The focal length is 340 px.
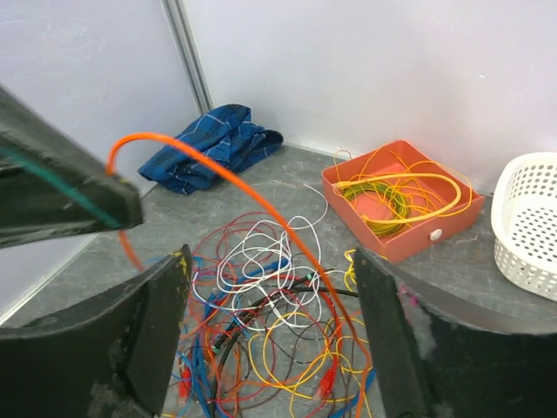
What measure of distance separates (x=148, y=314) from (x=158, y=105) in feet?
2.53

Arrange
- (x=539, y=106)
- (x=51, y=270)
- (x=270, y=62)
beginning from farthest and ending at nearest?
(x=270, y=62)
(x=51, y=270)
(x=539, y=106)

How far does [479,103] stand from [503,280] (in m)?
0.28

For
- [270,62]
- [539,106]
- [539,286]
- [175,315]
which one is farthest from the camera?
[270,62]

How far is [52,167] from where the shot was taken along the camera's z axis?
10.3 cm

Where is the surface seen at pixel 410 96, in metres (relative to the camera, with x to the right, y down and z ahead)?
(0.235, -0.199, 0.595)

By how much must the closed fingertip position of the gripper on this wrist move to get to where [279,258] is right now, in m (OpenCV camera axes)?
(0.007, 0.060, 0.420)

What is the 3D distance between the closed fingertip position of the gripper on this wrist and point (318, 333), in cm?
36.0

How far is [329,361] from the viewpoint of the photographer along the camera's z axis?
0.44m

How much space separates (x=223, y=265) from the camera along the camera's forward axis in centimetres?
57.5

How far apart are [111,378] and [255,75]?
2.445ft

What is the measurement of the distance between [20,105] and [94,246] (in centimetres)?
61.5

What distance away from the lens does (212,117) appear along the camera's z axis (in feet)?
2.48

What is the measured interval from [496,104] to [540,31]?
0.356ft

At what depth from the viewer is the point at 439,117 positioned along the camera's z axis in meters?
0.59

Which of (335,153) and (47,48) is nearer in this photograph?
(47,48)

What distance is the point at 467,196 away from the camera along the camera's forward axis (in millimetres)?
543

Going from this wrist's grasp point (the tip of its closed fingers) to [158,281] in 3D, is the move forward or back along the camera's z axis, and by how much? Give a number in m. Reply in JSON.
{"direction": "back", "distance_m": 0.041}

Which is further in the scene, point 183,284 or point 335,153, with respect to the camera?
point 335,153

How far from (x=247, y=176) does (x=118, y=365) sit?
659mm

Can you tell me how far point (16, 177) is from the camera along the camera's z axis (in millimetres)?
103

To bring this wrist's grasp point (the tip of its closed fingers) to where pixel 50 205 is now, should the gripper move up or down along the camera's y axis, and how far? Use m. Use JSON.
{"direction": "up", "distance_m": 0.022}

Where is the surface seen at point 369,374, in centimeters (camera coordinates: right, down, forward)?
(11.6, 20.6, 42.4)

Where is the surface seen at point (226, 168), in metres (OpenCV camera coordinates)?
(-0.104, -0.086, 0.709)

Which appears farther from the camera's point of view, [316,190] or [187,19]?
[187,19]

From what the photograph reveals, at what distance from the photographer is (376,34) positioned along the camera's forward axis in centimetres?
55.7

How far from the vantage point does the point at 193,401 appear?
1.415 ft
